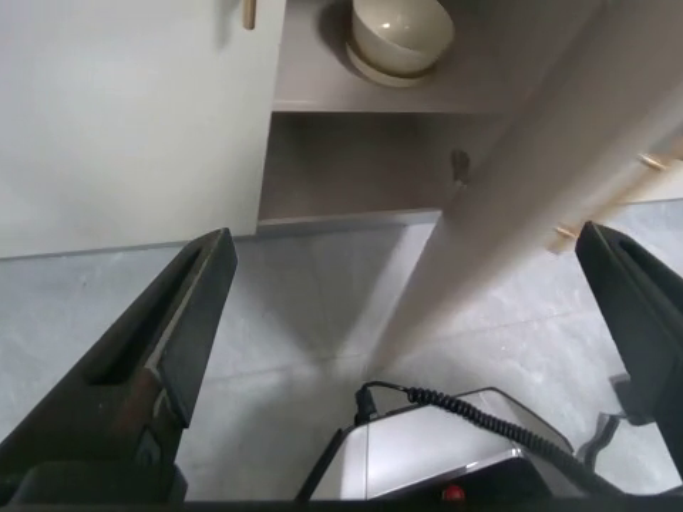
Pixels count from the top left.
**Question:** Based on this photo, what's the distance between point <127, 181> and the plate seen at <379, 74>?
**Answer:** 37.6 cm

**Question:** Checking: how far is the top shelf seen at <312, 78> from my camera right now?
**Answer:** 63.9 cm

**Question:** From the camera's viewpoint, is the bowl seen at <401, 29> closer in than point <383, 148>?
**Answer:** yep

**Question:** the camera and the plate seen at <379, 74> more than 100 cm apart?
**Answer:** nope

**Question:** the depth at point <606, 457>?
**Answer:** 93.4 cm

